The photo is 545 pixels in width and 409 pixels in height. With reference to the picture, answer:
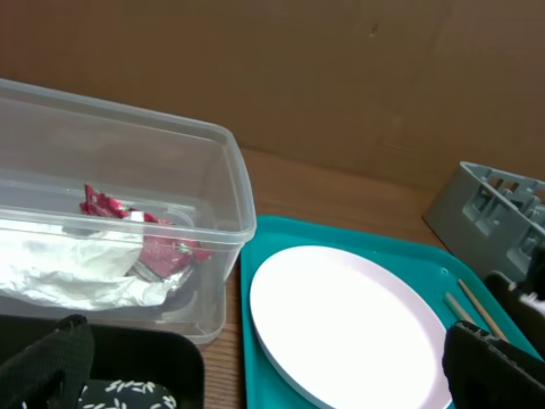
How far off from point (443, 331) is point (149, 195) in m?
0.322

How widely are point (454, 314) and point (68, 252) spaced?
1.249ft

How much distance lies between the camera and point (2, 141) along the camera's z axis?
337 mm

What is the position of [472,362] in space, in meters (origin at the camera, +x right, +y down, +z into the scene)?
(0.046, 0.036, 0.083)

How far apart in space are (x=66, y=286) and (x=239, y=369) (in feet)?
0.442

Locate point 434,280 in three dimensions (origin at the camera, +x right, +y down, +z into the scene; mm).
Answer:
(196, 91, 445)

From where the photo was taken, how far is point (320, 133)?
0.619 meters

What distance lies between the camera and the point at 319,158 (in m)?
0.643

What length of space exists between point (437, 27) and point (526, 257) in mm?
349

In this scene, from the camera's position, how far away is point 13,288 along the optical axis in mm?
238

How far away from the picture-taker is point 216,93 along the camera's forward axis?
566 mm

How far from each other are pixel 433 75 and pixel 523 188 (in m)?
0.237

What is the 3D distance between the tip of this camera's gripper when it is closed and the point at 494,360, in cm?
5.1

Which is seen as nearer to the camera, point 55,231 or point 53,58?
point 55,231

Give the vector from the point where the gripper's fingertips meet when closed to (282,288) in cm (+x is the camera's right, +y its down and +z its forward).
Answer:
(1.1, 4.3, 24.7)

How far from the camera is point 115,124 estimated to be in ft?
1.141

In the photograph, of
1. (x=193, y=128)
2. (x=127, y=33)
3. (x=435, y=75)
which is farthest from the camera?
(x=435, y=75)

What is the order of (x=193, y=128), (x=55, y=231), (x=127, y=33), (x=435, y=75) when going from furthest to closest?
(x=435, y=75)
(x=127, y=33)
(x=193, y=128)
(x=55, y=231)

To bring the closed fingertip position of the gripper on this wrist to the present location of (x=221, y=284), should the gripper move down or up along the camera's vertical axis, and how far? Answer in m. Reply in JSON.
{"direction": "down", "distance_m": 0.024}

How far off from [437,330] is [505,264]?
17.3 cm

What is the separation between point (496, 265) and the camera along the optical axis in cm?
45.5

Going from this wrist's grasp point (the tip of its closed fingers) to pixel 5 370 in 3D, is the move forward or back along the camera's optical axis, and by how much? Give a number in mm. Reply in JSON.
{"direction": "back", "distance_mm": 31}

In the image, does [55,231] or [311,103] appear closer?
[55,231]

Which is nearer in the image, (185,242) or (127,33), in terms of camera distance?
(185,242)

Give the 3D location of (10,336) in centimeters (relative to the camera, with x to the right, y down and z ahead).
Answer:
(-15.1, 7.6, 20.9)

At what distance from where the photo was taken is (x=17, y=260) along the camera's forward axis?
0.244m

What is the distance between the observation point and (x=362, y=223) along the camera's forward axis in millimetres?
521
